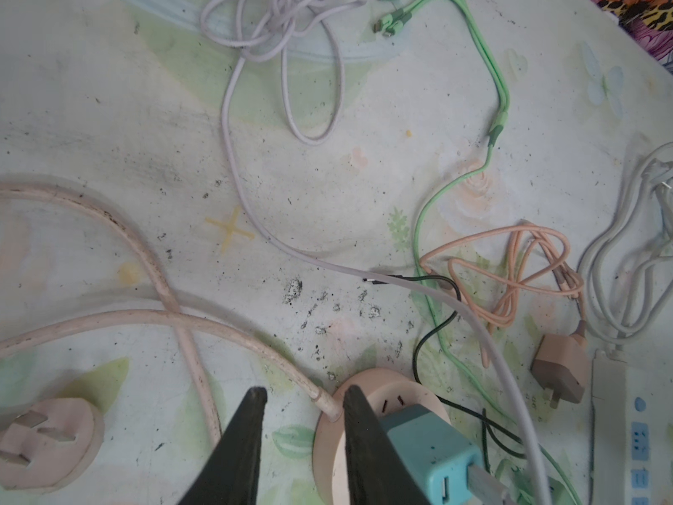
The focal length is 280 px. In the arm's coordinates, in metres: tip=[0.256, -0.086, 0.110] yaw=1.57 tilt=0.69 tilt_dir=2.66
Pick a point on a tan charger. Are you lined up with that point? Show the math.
Tan charger: at (563, 370)
Going straight down, the gripper lands at: (251, 350)
Error right in the picture: about 0.290 m
Error up in the picture: about -0.039 m
Picture right, in the arm's axes = (cos(yaw), sin(yaw)) = (cos(1.57), sin(1.57)) = (0.001, 1.000)
Picture up, in the arm's axes = (-sin(yaw), cos(yaw)) = (-1.000, 0.001)
Move = error right * picture right + error up * picture up = 0.290 * (0.001, 1.000) + (-0.039) * (-1.000, 0.001) = (0.039, 0.290) m
Target = tip + move = (0.256, -0.086) + (0.039, 0.290) = (0.295, 0.204) m
Distance to move = sqrt(0.039^2 + 0.290^2) = 0.293 m
Lined up (within 0.02 m)? 0.293 >= 0.02, so no
